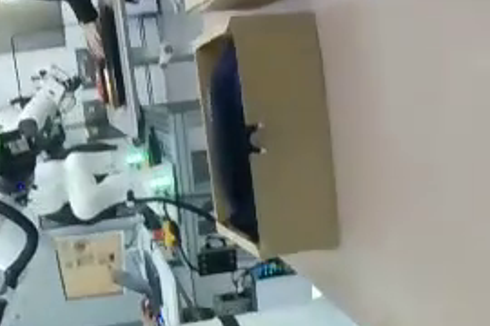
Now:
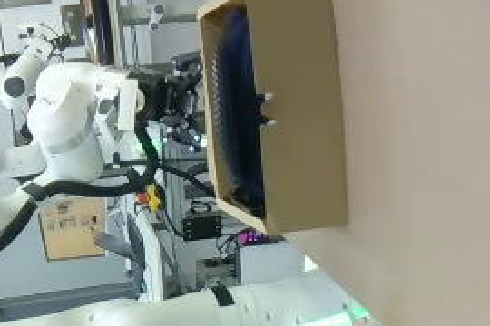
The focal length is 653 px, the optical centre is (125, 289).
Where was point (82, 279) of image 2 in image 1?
[100, 318]
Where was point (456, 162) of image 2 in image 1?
[434, 176]
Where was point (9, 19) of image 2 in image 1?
[25, 62]
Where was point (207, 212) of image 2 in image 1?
[222, 247]
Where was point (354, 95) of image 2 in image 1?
[342, 119]
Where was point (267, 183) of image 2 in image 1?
[259, 209]
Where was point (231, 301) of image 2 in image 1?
out of view
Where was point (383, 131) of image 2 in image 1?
[369, 152]
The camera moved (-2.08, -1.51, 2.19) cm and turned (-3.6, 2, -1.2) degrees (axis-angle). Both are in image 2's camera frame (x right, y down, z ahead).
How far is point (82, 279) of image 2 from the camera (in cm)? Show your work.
Same point in image 1: (100, 318)
Lens distortion: small
Corrected for the turn = (100, 318) rotated by (3.6, -2, 1.2) degrees = (77, 276)
Parallax in x = 77 − 82 = -5 px, too small to triangulate
Depth by eye ≈ 553.4 cm
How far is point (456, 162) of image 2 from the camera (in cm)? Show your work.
Same point in image 1: (434, 176)
Lens distortion: too large to triangulate
Depth by eye ≈ 41.2 cm
